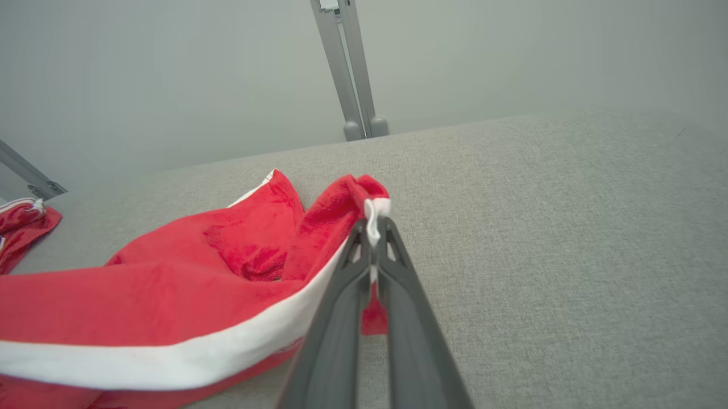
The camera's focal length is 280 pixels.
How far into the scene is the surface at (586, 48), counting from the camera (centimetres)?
The z-distance from the camera to the surface at (586, 48) is 52 cm.
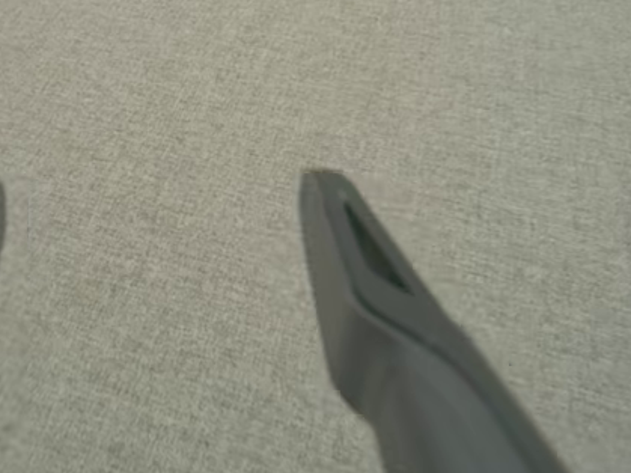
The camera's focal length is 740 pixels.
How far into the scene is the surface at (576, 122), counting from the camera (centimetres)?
The z-distance from the camera to the surface at (576, 122) is 28 cm.
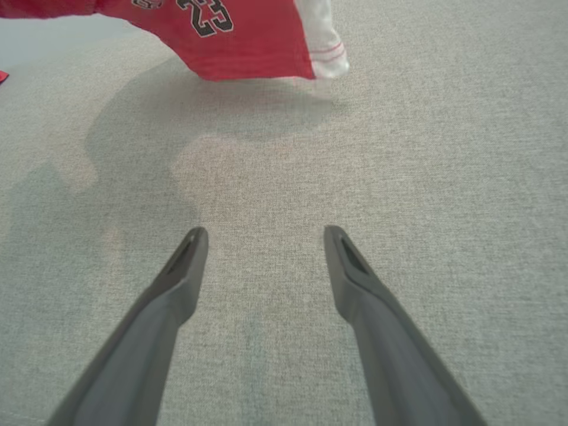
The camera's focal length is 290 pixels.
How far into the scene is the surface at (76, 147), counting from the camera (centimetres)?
The z-distance from the camera to the surface at (76, 147) is 24 cm.
